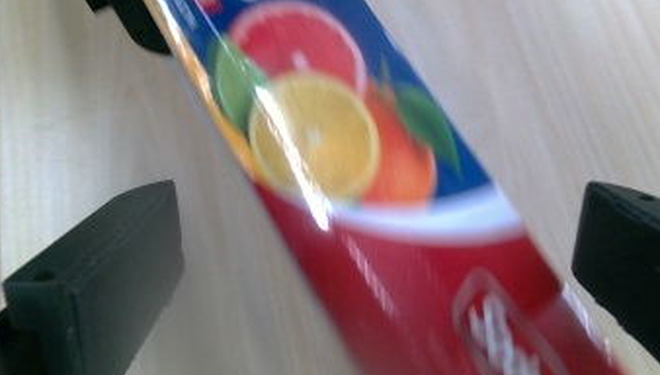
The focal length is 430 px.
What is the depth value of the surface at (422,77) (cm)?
23.2 cm
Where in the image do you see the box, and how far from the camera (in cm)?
(385,190), 9.5 cm
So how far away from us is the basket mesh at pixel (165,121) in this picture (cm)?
I don't see the basket mesh anywhere in the frame.
